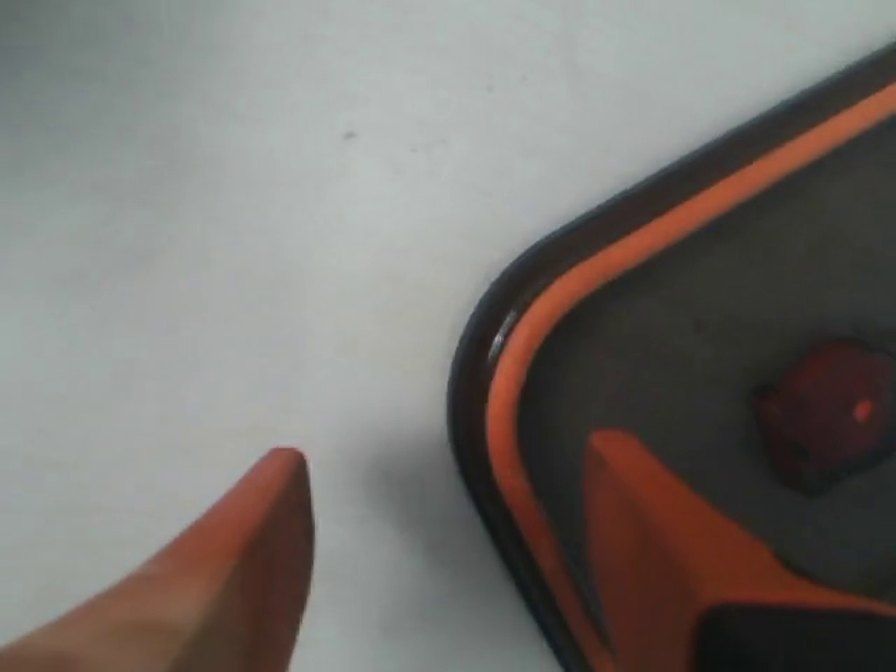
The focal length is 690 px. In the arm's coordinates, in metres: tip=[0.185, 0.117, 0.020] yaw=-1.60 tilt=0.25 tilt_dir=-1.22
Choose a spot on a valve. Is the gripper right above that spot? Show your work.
Valve: pixel (826, 415)
Going straight down, the gripper lands at: (413, 415)
Error right in the image ≈ 0.104 m
Error up in the image ≈ -0.005 m
Image right, in the arm's axes = (cos(yaw), sin(yaw)) = (cos(-1.60), sin(-1.60)) = (-0.029, -1.000)
Image up, in the arm's axes = (-sin(yaw), cos(yaw)) = (1.000, -0.029)
Move = error right × image right + error up × image up = 0.104 × (-0.029, -1.000) + (-0.005) × (1.000, -0.029) = (-0.008, -0.104) m
New position = tip + move = (0.185, 0.117) + (-0.008, -0.104) = (0.177, 0.013) m
Distance to move = √((-0.008)² + (-0.104)²) = 0.104 m
Lined up (within 0.02 m)? 0.104 ≥ 0.02, so no
